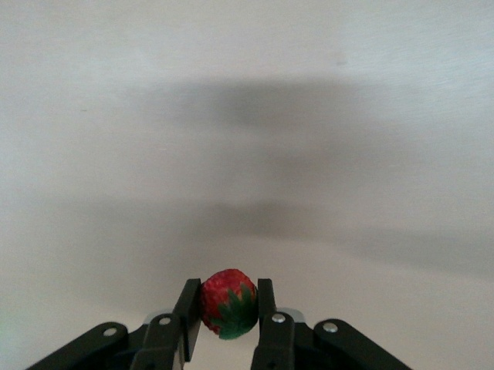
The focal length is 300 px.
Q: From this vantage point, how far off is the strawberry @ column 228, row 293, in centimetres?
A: Maybe 13.0 cm.
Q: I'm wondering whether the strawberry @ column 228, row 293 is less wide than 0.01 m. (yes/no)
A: no
